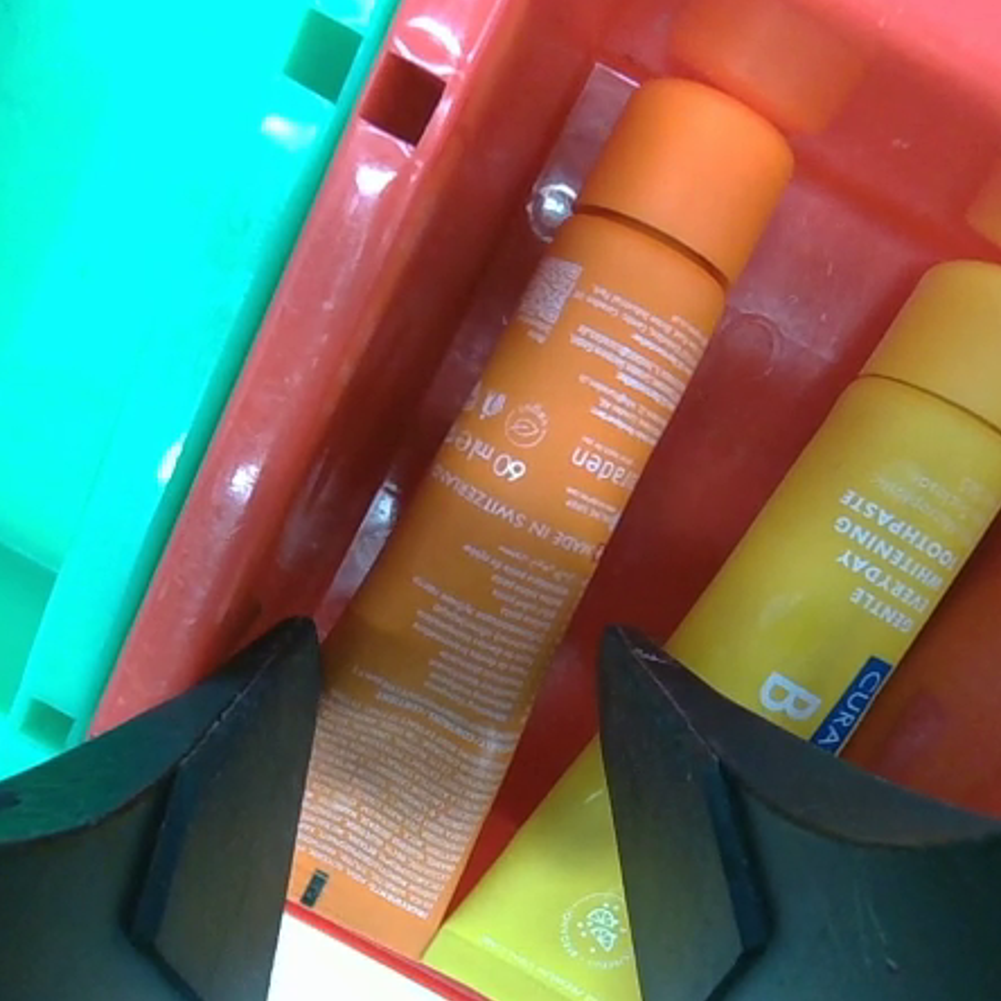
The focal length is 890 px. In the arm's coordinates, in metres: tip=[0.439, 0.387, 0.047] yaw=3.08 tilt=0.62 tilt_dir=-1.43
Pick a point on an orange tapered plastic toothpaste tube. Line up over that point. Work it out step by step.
Orange tapered plastic toothpaste tube: at (440, 650)
Going straight down, the gripper lands at: (455, 640)
Offset right in the image ≈ -0.001 m
Offset up in the image ≈ 0.002 m
Image right, in the arm's axes = (cos(yaw), sin(yaw)) = (cos(3.08), sin(3.08)) = (-0.998, 0.062)
Image up, in the arm's axes = (-sin(yaw), cos(yaw)) = (-0.062, -0.998)
Move = offset right × image right + offset up × image up = -0.001 × (-0.998, 0.062) + 0.002 × (-0.062, -0.998) = (0.001, -0.002) m
New position = tip + move = (0.439, 0.387) + (0.001, -0.002) = (0.440, 0.385) m
Length of the move = √(0.001² + (-0.002)²) = 0.002 m
Lined up before moving (within 0.02 m)? 0.002 < 0.02, so yes
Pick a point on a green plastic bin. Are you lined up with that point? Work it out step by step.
Green plastic bin: at (34, 199)
Going straight down, the gripper lands at: (455, 640)
Offset right in the image ≈ -0.089 m
Offset up in the image ≈ 0.075 m
Image right, in the arm's axes = (cos(yaw), sin(yaw)) = (cos(3.08), sin(3.08)) = (-0.998, 0.062)
Image up, in the arm's axes = (-sin(yaw), cos(yaw)) = (-0.062, -0.998)
Move = offset right × image right + offset up × image up = -0.089 × (-0.998, 0.062) + 0.075 × (-0.062, -0.998) = (0.084, -0.080) m
New position = tip + move = (0.439, 0.387) + (0.084, -0.080) = (0.523, 0.307) m
Length of the move = √(0.084² + (-0.080)²) = 0.116 m
Lined up (within 0.02 m)? 0.116 ≥ 0.02, so no
